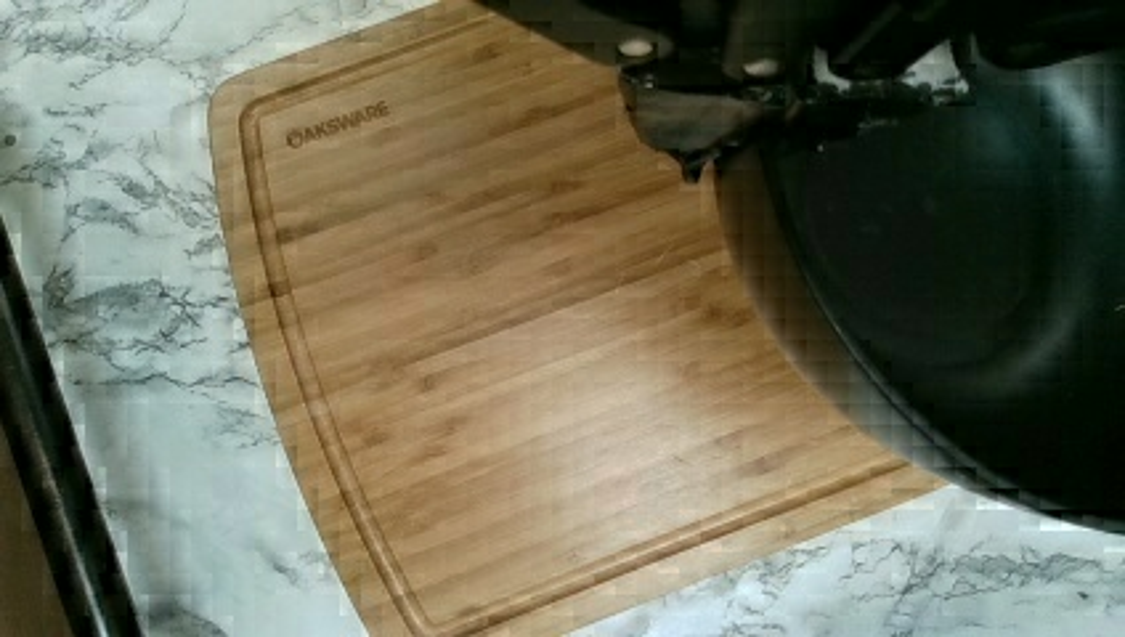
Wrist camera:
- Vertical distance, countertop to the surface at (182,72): 0.0cm
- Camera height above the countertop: 39.5cm
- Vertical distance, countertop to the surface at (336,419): 1.8cm
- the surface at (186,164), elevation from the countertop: 0.0cm
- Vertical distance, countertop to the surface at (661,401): 1.9cm
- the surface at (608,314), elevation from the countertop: 1.8cm
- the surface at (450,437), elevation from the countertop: 1.8cm
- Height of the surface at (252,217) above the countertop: 1.9cm
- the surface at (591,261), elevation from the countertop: 1.8cm
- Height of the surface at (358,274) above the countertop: 1.8cm
